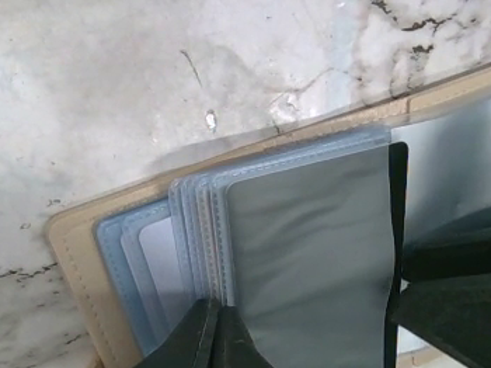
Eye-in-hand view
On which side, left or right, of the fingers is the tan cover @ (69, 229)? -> Left
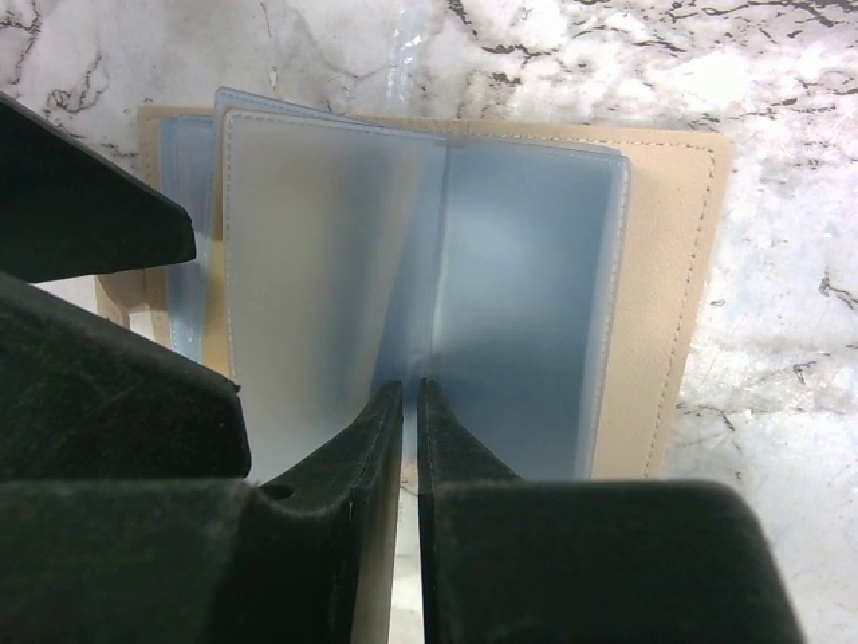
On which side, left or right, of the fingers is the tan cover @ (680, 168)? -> Right
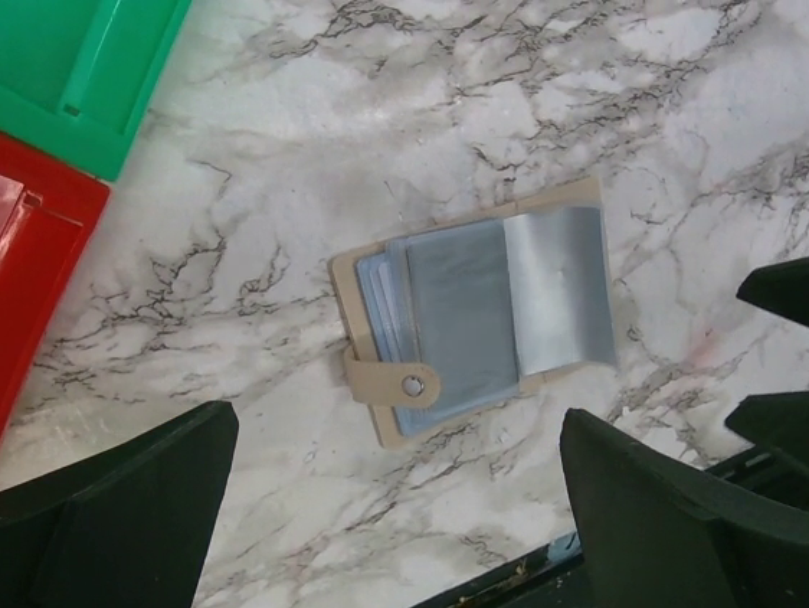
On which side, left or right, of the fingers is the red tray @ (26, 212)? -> Left
